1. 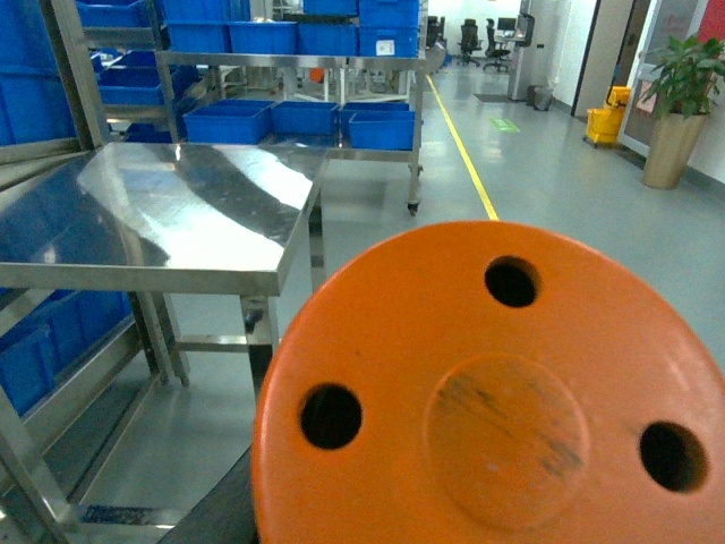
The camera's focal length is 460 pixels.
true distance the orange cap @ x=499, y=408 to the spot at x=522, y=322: 15 mm
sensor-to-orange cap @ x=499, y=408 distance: 68 mm
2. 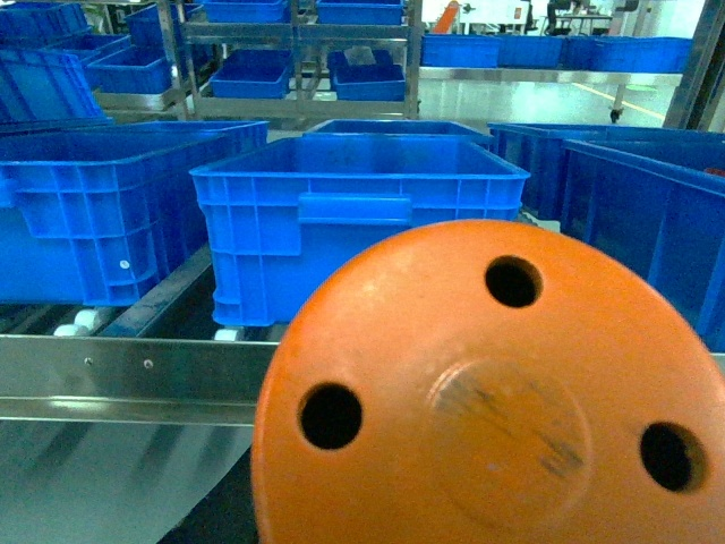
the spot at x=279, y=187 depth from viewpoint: 416 mm
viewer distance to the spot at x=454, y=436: 67 mm
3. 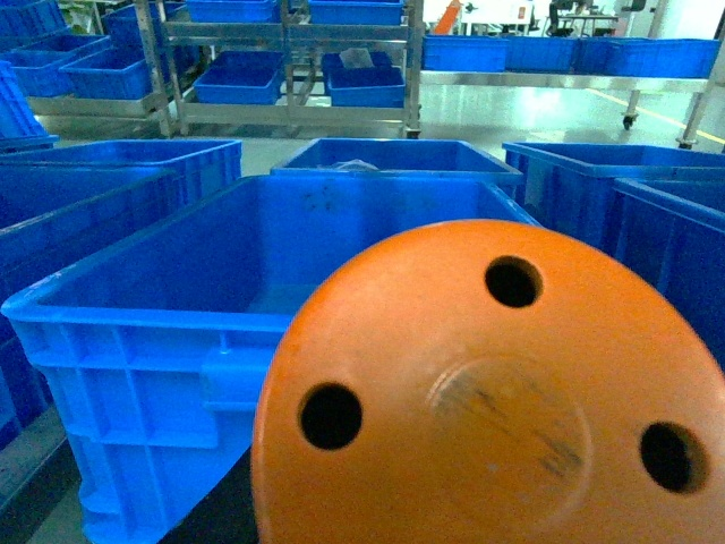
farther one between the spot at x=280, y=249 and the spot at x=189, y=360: The spot at x=280, y=249
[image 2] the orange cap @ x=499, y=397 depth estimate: 68 mm
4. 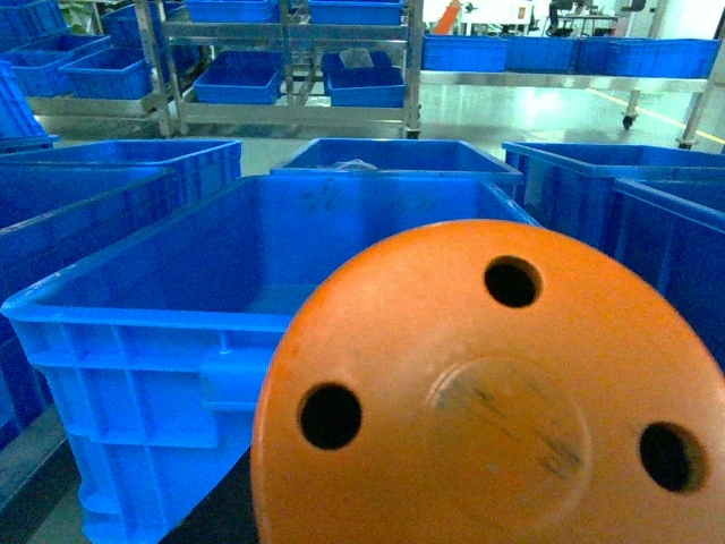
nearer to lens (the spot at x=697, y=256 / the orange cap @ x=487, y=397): The orange cap @ x=487, y=397
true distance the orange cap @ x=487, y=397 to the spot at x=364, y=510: 24 mm
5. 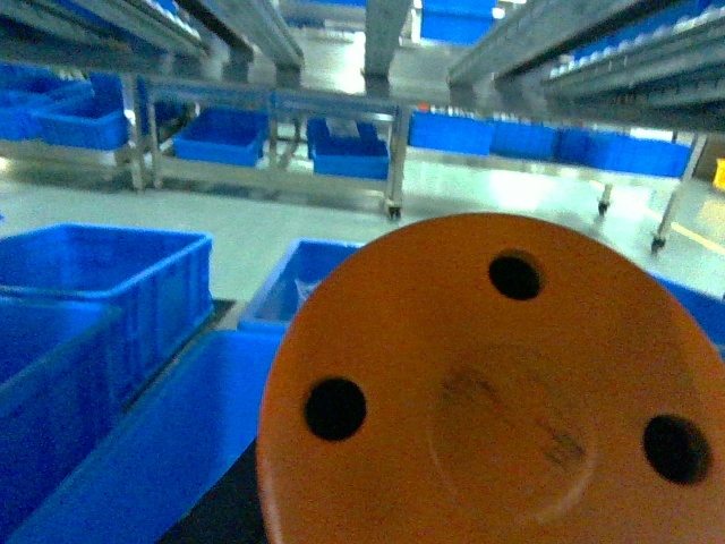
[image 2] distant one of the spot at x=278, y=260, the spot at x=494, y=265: The spot at x=278, y=260
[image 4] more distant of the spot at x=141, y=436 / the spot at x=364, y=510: The spot at x=141, y=436
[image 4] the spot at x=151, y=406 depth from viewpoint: 242 mm
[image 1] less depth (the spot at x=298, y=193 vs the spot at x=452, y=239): The spot at x=452, y=239
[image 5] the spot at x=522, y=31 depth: 455 mm
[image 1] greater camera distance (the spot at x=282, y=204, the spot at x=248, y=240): The spot at x=282, y=204
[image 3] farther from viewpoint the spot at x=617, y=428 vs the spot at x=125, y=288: The spot at x=125, y=288
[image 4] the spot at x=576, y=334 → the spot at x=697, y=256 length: 496 mm
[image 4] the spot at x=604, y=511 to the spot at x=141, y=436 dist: 251 mm
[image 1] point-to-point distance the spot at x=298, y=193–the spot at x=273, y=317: 289 mm
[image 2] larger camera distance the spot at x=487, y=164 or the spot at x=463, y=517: The spot at x=487, y=164
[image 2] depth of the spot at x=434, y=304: 74 mm
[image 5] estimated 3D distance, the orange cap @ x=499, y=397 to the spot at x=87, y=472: 306 mm
